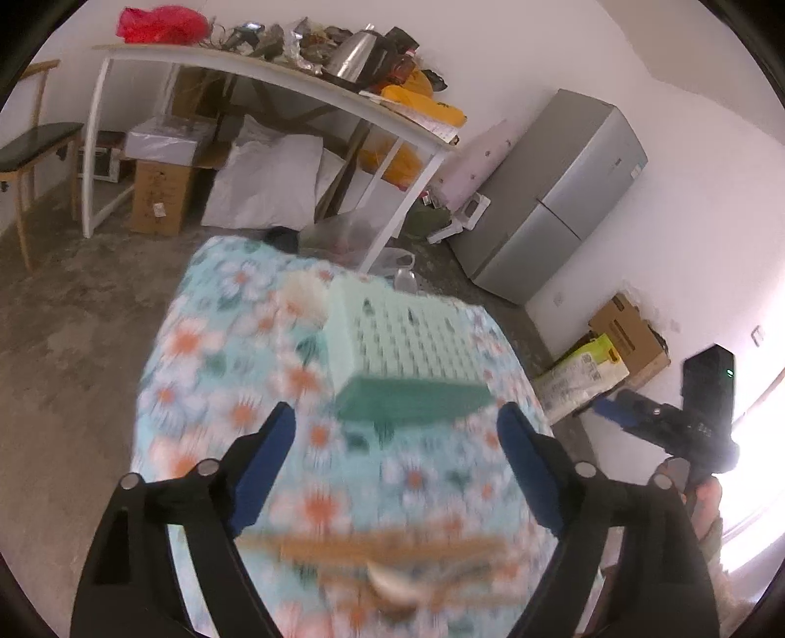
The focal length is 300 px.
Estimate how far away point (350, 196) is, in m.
1.478
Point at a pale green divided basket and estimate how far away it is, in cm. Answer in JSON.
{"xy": [399, 351], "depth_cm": 29.3}
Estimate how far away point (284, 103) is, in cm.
124.3
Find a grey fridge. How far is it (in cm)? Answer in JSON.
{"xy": [576, 160], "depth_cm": 133.3}
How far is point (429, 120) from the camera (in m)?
0.626
